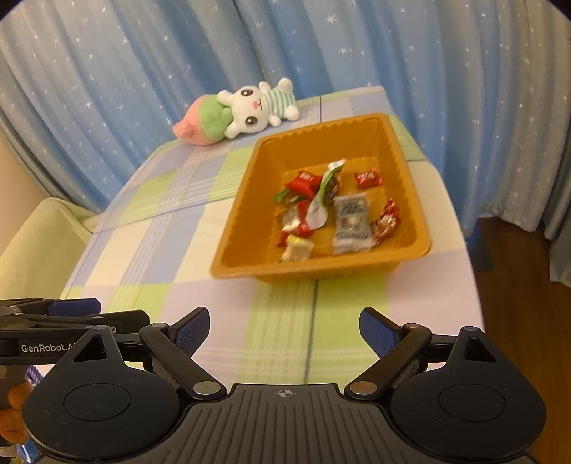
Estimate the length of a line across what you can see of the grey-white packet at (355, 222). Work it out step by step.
Physical size ≈ 3.9 cm
Edges: (335, 225), (369, 221)
Apparent size = √((369 − 335)² + (225 − 221)²) = 34 px
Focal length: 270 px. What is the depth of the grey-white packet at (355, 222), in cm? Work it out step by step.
Depth = focal length × physical size / apparent size = 270 × 3.9 / 34 = 31.0 cm
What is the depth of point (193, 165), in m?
0.62
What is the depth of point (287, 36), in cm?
62.1
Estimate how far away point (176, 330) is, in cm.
9.3
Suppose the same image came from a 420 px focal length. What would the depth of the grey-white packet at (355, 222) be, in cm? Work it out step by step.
Depth = focal length × physical size / apparent size = 420 × 3.9 / 34 = 48.2 cm
